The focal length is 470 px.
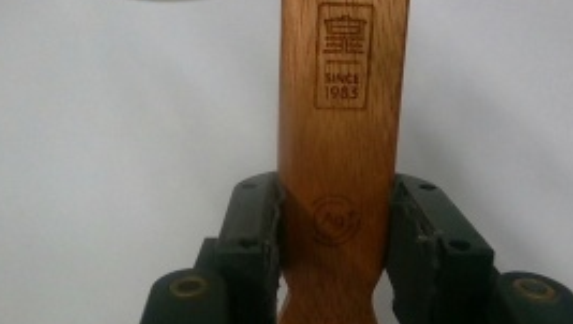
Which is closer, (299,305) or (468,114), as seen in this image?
(299,305)

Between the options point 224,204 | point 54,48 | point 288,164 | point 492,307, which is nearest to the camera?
point 492,307

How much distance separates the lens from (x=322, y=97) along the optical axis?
91 mm

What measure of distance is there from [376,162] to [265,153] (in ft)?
0.310

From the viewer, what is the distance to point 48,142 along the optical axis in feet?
0.609

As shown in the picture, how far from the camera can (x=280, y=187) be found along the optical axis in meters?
0.097

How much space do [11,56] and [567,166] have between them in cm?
22.9

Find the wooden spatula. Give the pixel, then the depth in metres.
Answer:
[346, 97], 0.091 metres

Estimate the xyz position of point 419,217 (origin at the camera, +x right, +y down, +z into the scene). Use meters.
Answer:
(0.025, 0.011, 0.087)

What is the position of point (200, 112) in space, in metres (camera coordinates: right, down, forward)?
(-0.034, -0.020, 0.189)

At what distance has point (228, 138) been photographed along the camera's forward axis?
0.186m

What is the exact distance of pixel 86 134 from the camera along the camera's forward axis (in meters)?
0.186

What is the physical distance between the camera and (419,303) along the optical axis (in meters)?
0.080

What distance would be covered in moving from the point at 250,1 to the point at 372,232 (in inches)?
5.54

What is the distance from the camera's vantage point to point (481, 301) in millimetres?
74

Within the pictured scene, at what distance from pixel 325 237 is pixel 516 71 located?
14.0 centimetres

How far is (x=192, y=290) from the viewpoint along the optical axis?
0.231 feet

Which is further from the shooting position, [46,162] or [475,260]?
[46,162]
